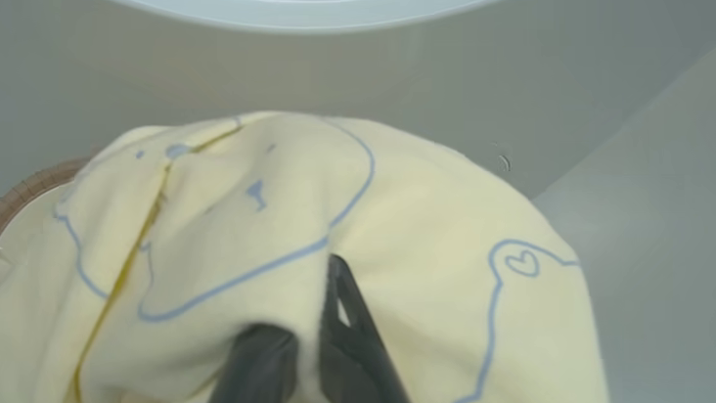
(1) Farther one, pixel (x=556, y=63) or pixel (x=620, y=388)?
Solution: pixel (x=620, y=388)
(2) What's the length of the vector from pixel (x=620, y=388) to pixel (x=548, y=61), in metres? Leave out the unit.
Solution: 0.336
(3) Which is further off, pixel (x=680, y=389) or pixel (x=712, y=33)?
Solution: pixel (x=680, y=389)
